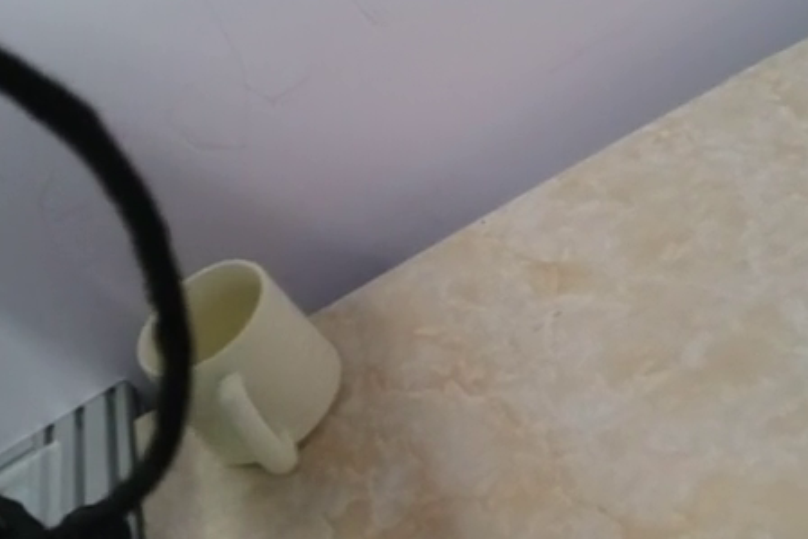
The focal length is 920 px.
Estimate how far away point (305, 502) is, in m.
0.518
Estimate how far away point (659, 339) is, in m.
0.496
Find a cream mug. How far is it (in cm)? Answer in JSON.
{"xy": [267, 372], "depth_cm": 51.4}
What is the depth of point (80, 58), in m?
0.519
